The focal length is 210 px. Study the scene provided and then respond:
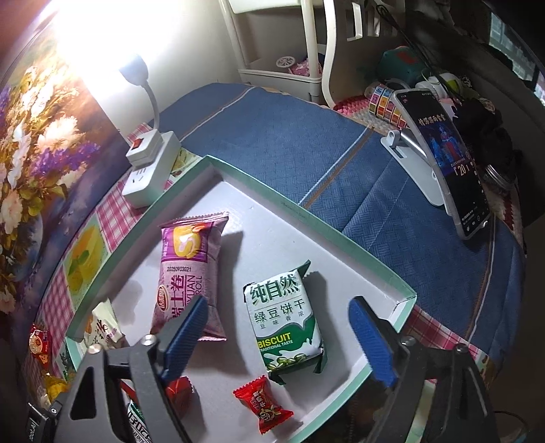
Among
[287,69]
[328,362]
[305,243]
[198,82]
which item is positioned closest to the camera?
[328,362]

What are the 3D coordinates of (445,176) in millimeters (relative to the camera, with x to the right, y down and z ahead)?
(161, -61, 143)

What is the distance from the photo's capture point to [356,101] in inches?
10.78

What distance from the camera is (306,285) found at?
0.16 m

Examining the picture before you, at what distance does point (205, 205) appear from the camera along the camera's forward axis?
20.9 centimetres

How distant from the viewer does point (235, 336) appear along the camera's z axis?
5.94 inches

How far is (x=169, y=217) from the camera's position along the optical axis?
0.663 ft

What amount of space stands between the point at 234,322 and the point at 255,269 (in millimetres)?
48

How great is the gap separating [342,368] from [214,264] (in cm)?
12.7

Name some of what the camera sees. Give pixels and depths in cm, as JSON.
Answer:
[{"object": "green biscuit pack", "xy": [287, 323], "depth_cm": 12.7}, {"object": "tray", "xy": [329, 274], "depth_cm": 16.3}]

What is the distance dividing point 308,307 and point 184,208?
164 millimetres

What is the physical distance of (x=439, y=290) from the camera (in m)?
0.14

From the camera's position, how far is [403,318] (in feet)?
0.38

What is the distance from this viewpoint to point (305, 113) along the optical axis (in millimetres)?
259

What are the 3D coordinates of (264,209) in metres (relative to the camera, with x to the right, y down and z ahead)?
(-0.011, -0.029, 0.196)

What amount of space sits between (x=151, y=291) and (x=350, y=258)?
0.19 metres

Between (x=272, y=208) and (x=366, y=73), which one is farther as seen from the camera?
(x=366, y=73)

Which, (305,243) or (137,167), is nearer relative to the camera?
(305,243)
